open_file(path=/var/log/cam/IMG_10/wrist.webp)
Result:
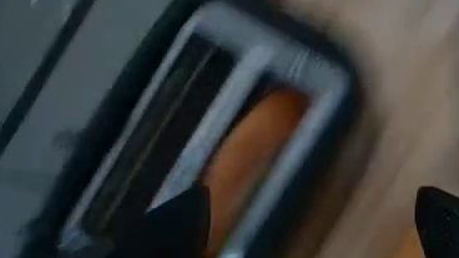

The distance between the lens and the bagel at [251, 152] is 18.4 centimetres.
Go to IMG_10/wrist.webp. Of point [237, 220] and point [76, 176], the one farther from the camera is point [76, 176].
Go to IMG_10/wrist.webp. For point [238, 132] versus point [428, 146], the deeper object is point [428, 146].
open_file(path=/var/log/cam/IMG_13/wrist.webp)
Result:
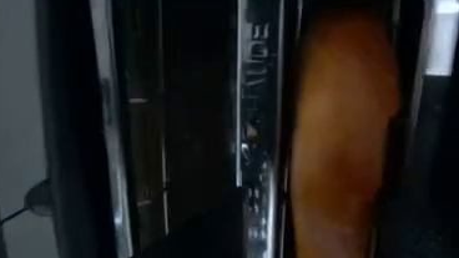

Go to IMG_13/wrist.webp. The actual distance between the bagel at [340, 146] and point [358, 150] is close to 0.5 centimetres.
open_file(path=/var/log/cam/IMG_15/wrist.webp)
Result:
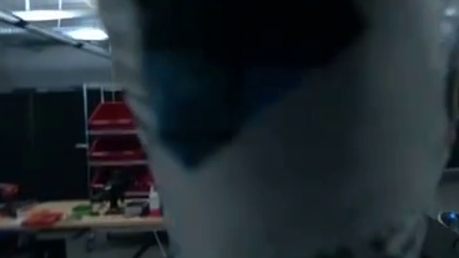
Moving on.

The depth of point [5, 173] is 451.4 centimetres.
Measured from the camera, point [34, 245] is 292.9 centimetres away.
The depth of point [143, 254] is 408.4 centimetres.
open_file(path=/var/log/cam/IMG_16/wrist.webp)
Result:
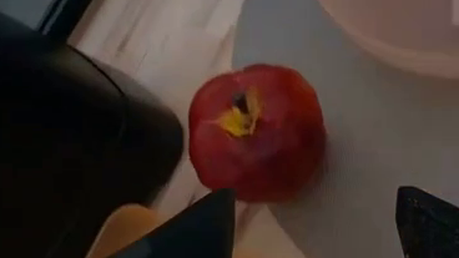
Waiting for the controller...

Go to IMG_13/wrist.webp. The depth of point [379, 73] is 9.7 centimetres.
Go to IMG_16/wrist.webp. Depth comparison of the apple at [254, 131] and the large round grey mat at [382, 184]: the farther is the large round grey mat.
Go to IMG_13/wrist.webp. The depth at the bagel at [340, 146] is 9.8 centimetres.
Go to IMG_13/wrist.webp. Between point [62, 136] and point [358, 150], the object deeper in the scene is point [62, 136].
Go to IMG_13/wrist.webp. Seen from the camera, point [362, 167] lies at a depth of 9.9 centimetres.
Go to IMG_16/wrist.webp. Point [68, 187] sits 25.4 centimetres from the camera.
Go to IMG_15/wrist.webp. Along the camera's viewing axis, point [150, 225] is 265.9 centimetres out.
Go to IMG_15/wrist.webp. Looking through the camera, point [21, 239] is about 299.6 centimetres away.
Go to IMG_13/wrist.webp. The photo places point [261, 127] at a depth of 10.6 centimetres.
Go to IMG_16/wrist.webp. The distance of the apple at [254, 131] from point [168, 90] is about 15.2 centimetres.
